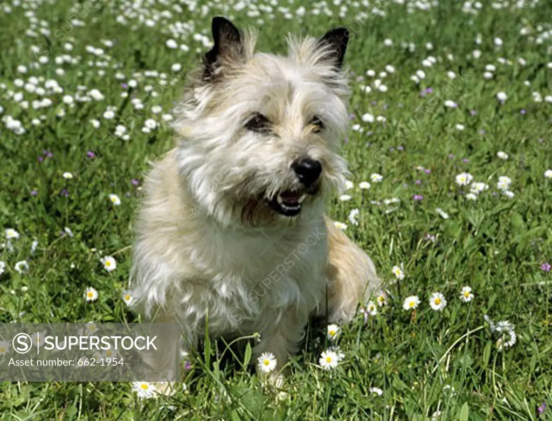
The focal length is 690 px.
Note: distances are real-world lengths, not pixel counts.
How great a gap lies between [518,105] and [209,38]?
136 inches

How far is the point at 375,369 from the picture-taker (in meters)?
2.91

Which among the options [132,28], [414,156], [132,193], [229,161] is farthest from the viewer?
[132,28]

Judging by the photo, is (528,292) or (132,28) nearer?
(528,292)

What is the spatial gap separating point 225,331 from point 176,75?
151 inches

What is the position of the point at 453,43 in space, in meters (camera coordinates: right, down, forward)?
(2.03, -1.90, 7.86)

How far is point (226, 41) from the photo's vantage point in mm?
2990

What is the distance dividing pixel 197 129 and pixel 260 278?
733mm

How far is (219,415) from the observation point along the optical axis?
8.54 feet

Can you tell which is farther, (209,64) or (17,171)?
(17,171)

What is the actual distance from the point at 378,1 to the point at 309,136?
688cm

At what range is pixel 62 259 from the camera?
378 cm

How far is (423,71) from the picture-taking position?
6.73 meters

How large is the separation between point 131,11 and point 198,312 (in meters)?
6.32

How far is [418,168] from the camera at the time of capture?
489cm

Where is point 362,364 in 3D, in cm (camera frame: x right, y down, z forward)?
(37, 67, 297)

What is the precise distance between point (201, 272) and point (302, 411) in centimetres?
77

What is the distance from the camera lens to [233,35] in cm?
299

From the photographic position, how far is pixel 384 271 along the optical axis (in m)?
3.84

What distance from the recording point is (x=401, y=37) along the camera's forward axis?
25.9 feet

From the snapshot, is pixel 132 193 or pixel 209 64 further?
pixel 132 193

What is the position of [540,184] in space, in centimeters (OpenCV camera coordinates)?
(188, -19, 488)

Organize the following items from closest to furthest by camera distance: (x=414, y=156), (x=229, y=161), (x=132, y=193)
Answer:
1. (x=229, y=161)
2. (x=132, y=193)
3. (x=414, y=156)
